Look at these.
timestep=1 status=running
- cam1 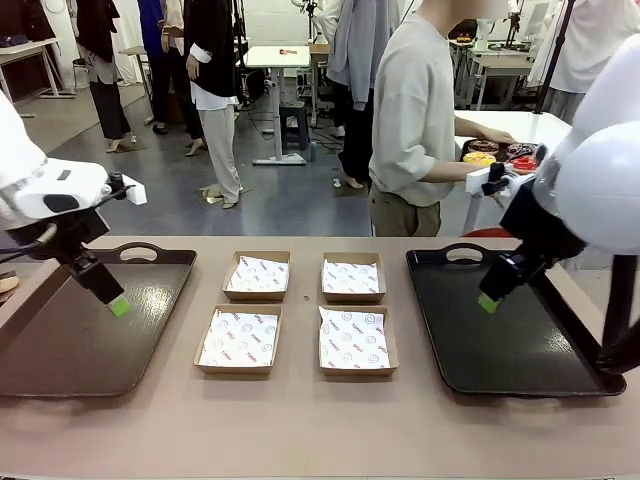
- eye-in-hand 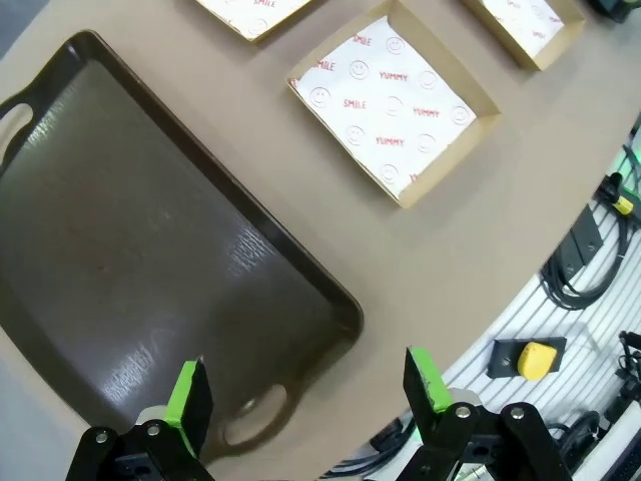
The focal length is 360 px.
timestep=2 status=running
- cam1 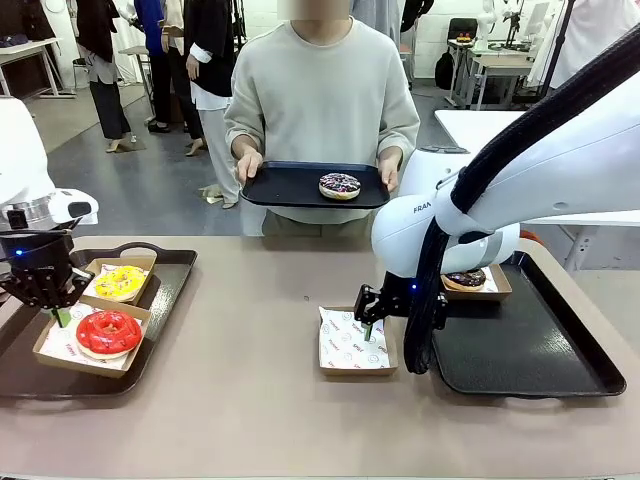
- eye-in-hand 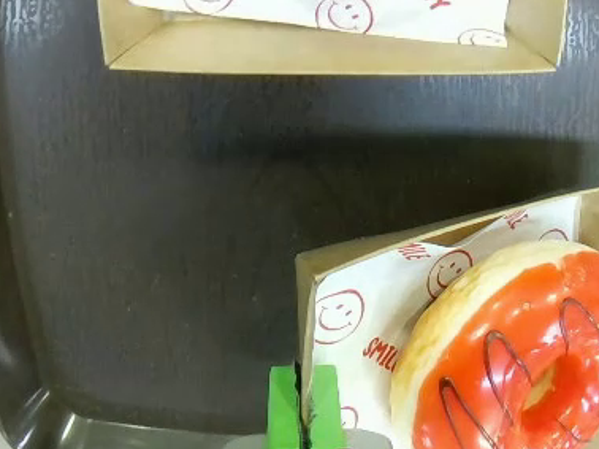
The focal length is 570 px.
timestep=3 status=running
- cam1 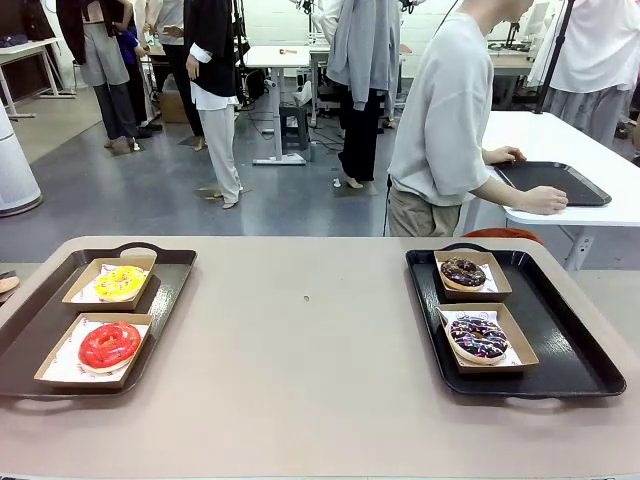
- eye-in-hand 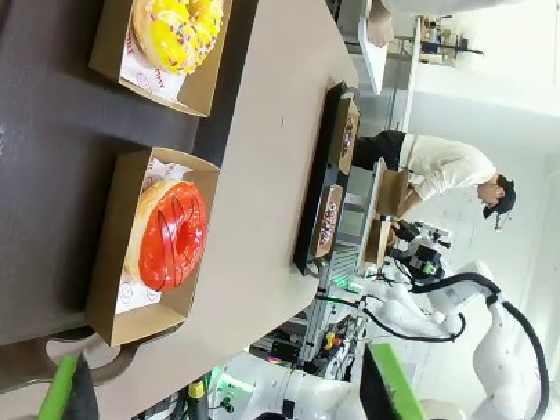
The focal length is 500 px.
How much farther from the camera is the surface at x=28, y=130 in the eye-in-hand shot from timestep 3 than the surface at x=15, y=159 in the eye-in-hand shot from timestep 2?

5.7 cm.

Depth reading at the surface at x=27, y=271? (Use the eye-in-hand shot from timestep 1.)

~28.9 cm.

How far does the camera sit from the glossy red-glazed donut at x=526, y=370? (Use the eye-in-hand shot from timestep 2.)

~16.4 cm.

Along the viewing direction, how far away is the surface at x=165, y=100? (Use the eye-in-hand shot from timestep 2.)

~19.9 cm.

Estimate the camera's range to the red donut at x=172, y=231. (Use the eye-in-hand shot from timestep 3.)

~39.2 cm.

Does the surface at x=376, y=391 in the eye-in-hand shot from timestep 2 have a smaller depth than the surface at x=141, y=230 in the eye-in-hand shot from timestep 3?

Yes.

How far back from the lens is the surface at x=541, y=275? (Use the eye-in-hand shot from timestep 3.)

~418.3 cm.

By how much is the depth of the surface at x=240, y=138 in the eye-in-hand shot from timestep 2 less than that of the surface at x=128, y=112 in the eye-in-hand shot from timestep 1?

7.9 cm.

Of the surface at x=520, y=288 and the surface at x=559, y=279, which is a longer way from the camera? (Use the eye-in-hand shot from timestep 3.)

The surface at x=520, y=288.

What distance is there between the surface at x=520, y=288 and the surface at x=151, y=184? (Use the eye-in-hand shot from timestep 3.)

~474.4 cm.

